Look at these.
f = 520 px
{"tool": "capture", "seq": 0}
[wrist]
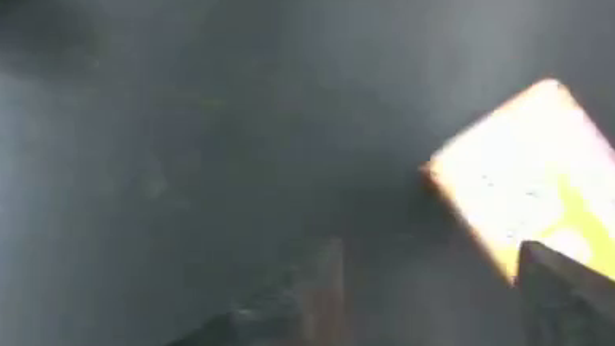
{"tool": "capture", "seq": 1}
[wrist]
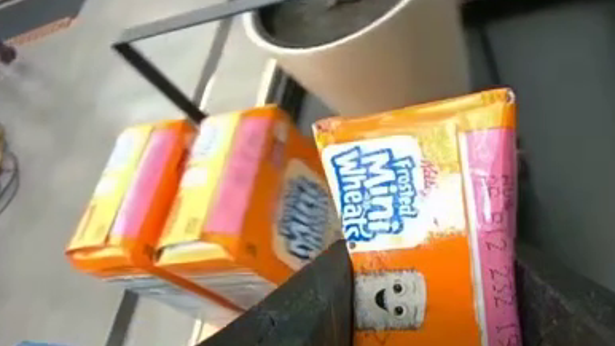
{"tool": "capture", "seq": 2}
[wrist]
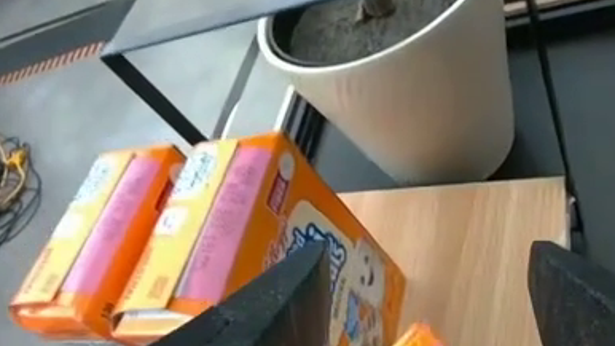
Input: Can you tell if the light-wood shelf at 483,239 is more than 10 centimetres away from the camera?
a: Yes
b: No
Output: a
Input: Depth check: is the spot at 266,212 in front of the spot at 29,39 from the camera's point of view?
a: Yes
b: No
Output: a
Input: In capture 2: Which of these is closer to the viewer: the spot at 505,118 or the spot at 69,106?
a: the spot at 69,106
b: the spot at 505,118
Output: b
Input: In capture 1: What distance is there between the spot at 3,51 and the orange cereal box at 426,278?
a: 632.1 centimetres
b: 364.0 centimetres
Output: b
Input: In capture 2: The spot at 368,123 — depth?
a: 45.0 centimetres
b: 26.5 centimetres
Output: b
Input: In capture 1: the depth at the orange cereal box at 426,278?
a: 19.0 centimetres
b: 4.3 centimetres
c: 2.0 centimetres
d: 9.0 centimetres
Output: d
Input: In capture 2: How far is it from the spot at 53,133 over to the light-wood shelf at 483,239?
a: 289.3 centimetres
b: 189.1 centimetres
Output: a
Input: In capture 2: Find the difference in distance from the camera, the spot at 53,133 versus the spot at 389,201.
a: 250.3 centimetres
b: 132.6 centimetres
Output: a
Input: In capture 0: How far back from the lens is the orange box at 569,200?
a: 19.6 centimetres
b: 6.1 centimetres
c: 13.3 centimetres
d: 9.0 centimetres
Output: c
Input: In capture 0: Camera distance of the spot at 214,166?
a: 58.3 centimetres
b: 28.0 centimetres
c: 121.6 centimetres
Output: b
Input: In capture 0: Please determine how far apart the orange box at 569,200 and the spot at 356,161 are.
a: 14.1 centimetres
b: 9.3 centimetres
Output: a
